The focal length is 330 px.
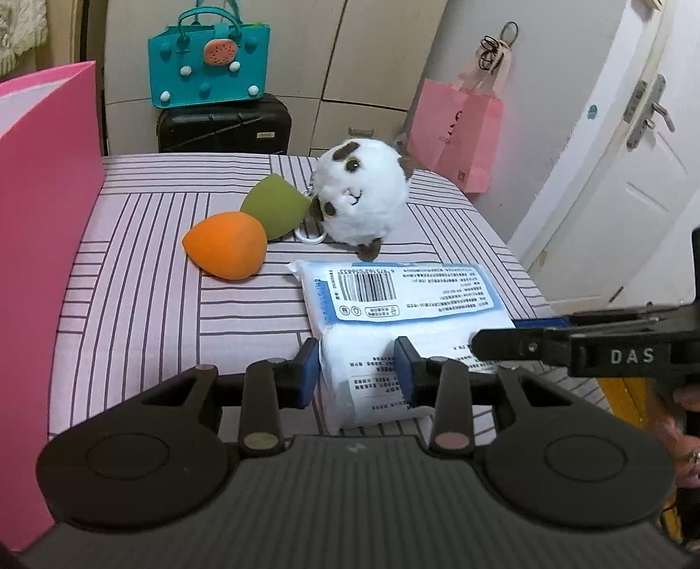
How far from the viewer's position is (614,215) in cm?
72.8

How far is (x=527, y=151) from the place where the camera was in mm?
667

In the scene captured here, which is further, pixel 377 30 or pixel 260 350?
pixel 377 30

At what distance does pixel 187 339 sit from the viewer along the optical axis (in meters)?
0.157

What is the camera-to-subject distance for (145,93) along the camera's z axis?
71.1cm

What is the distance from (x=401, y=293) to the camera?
0.190 metres

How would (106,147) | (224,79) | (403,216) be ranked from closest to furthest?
(403,216), (224,79), (106,147)

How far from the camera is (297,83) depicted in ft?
2.956

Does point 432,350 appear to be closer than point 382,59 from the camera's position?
Yes

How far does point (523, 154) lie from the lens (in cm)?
68.0

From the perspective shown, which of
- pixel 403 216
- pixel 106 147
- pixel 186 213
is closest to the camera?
pixel 186 213

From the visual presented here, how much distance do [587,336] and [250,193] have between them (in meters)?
0.212

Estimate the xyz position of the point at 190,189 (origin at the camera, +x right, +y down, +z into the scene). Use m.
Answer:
(-0.137, -0.069, 0.247)

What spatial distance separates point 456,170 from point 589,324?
70.8 cm

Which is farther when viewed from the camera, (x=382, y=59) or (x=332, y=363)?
(x=382, y=59)

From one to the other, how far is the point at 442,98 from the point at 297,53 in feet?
1.493

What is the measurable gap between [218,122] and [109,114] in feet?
1.378

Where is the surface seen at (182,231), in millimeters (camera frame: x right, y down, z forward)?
(-121, -28, 211)

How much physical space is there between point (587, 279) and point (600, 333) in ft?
3.723

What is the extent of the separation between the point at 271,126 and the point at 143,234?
666 mm

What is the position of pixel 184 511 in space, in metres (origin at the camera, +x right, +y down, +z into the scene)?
(-0.028, 0.039, 0.038)

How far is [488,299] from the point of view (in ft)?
0.678

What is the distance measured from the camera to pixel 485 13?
0.706 m
